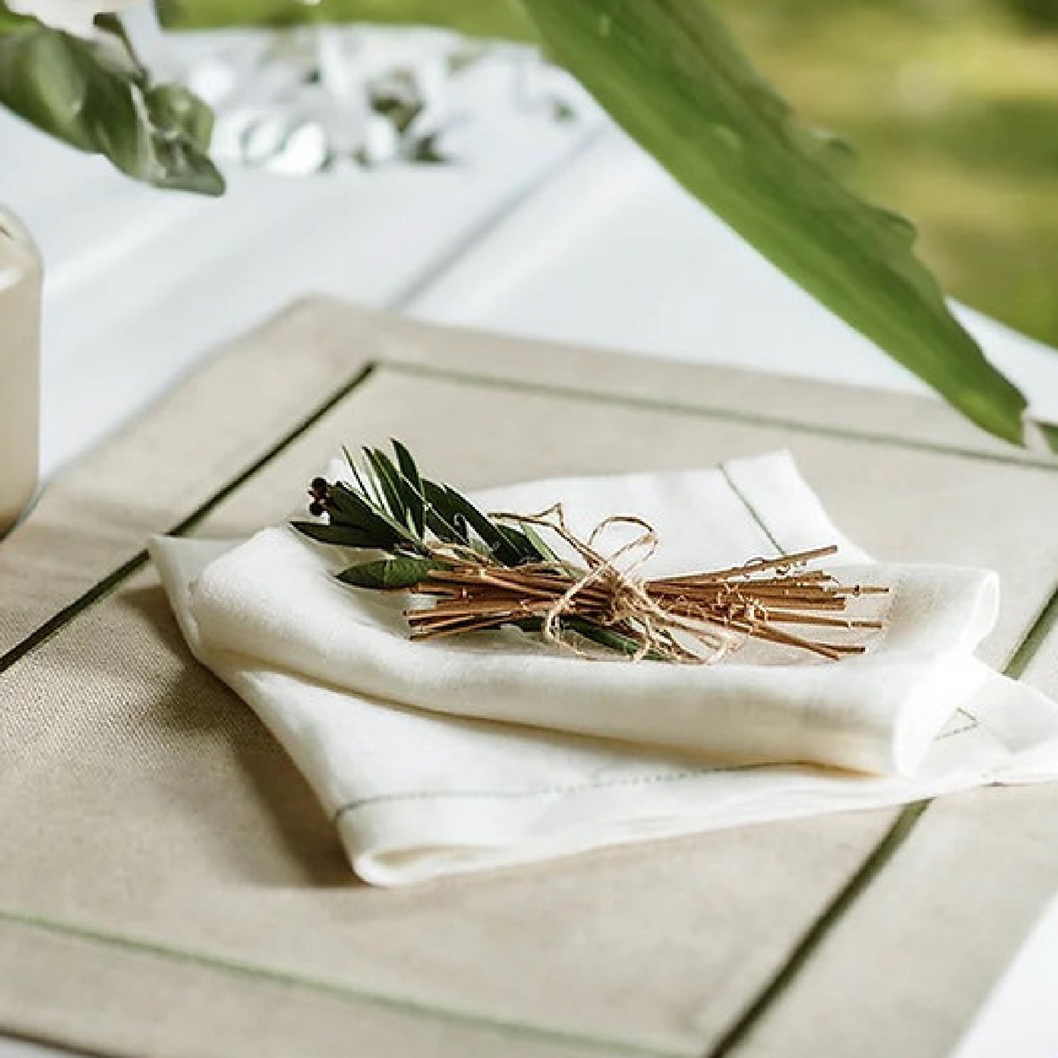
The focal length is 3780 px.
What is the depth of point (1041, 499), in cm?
136.8
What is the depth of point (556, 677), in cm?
114.1
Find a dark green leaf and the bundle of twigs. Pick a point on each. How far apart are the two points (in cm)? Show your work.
Dark green leaf: pixel (98, 104), depth ~ 126.6 cm
Bundle of twigs: pixel (566, 576), depth ~ 120.1 cm
Offset in the image plane ~ 21.8 cm
Depth offset = 126.6 - 120.1 = 6.5 cm
Total distance = sqrt(offset in the image plane**2 + depth offset**2) = sqrt(21.8**2 + 6.5**2) = 22.7 cm
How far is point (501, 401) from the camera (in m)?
1.464
